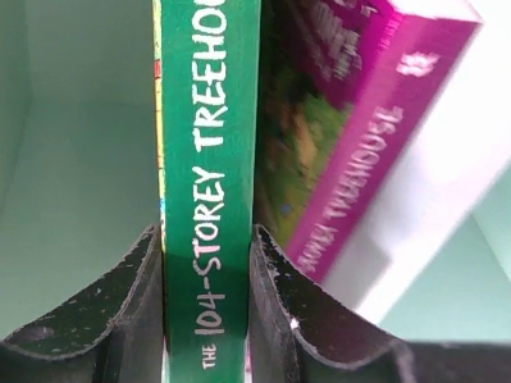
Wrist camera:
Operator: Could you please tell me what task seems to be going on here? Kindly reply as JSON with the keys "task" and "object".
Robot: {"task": "picking up or placing an item", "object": "book"}
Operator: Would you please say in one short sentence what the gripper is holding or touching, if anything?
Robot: The gripper is holding a green book with white lettering on its spine.
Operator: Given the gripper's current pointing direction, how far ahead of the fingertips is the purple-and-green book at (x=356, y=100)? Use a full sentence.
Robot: The forward distance from the fingertips along the gripper's pointing direction to the purple-and-green book at (x=356, y=100) is 1.8 centimetres.
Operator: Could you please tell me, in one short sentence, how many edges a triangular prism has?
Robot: A triangular prism has nine edges.
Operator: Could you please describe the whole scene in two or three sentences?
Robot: A book with a green spine stands upright between two dark gripper fingers in the foreground. Behind it to the right, a book with a purple spine leans at an angle next to something white. The surfaces around them are a plain, pale greenish colour.
